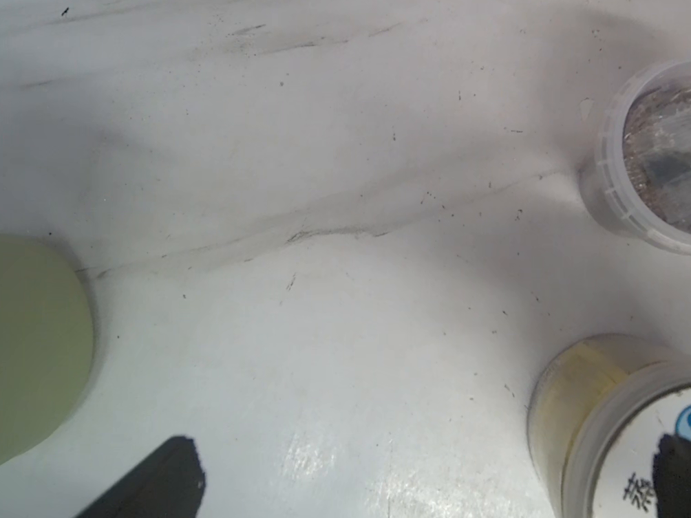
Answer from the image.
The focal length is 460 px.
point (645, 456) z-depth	13 centimetres
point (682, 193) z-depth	15 centimetres
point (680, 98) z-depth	15 centimetres
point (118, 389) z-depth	26 centimetres
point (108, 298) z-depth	26 centimetres
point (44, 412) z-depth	24 centimetres
